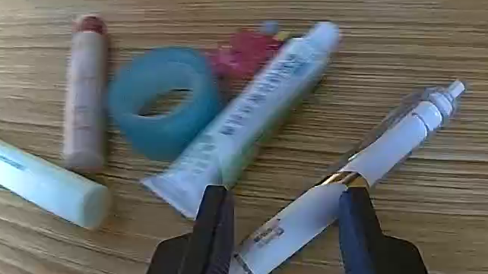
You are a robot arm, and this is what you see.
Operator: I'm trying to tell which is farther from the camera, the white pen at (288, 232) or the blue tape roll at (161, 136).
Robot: The blue tape roll.
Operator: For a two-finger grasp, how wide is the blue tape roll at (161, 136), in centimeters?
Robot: 3.8 cm.
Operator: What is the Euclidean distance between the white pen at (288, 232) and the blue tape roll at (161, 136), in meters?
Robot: 0.055 m.
